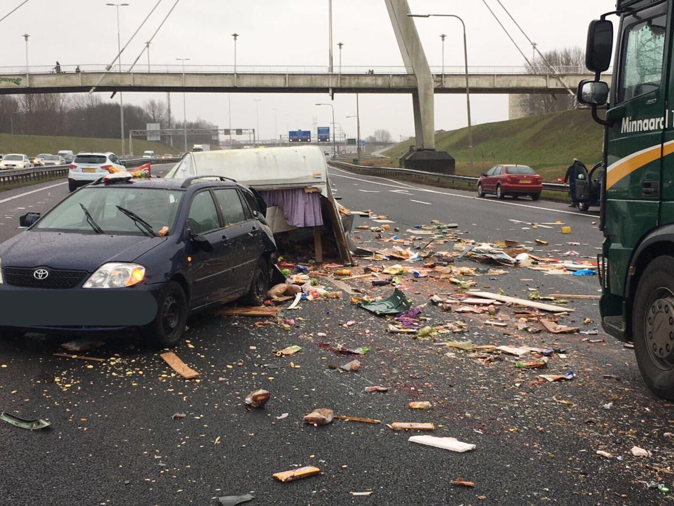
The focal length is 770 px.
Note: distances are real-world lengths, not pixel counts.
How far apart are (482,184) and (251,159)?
79.2 feet

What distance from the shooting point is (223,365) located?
21.7 feet

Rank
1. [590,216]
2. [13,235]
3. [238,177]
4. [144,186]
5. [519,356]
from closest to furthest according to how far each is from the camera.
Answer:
[519,356] < [144,186] < [238,177] < [13,235] < [590,216]

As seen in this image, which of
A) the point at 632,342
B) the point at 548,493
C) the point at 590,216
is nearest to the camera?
the point at 548,493

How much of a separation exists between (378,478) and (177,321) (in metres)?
3.64

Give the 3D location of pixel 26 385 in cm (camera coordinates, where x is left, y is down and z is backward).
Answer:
(232, 99, -579)

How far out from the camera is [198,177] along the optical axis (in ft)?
29.6

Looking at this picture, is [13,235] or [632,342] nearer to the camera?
[632,342]

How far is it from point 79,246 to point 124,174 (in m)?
1.99

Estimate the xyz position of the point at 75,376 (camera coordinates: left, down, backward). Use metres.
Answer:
(2.06, 0.97, -6.09)

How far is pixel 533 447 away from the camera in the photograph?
4645mm

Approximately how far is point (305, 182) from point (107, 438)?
29.1 feet

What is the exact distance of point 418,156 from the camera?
59.1 m

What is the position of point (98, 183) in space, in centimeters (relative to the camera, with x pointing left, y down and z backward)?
(267, -78, -869)

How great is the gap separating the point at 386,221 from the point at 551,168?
160 ft

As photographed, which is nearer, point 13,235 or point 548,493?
point 548,493

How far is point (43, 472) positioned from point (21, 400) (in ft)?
4.67

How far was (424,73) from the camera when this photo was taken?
57.2 metres

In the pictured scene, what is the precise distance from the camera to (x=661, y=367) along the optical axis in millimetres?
5348

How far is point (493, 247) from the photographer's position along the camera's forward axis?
15.2 metres

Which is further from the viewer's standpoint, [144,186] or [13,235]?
[13,235]

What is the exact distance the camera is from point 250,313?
29.1 feet

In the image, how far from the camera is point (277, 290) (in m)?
10.2
